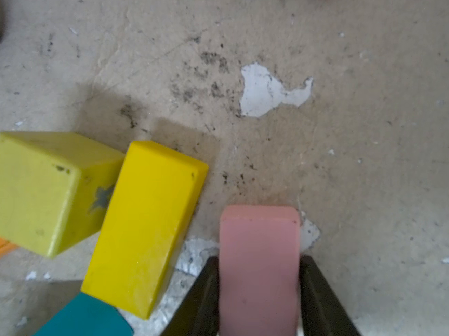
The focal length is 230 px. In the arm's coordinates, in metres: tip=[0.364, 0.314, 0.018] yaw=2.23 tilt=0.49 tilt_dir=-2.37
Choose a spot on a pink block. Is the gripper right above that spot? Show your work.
Pink block: pixel (258, 276)
Spot straight below the gripper: (256, 271)
Offset right in the picture ≈ 0.002 m
Offset up in the picture ≈ 0.004 m
Picture right, in the arm's axes = (cos(yaw), sin(yaw)) = (cos(2.23), sin(2.23)) = (-0.612, 0.790)
Picture up, in the arm's axes = (-sin(yaw), cos(yaw)) = (-0.790, -0.612)
Move = offset right * picture right + offset up * picture up = 0.002 * (-0.612, 0.790) + 0.004 * (-0.790, -0.612) = (-0.004, -0.001) m
Target = tip + move = (0.364, 0.314) + (-0.004, -0.001) = (0.360, 0.313) m
Length of the move = sqrt((-0.004)^2 + (-0.001)^2) = 0.004 m
Lined up (within 0.02 m)? 0.004 < 0.02, so yes
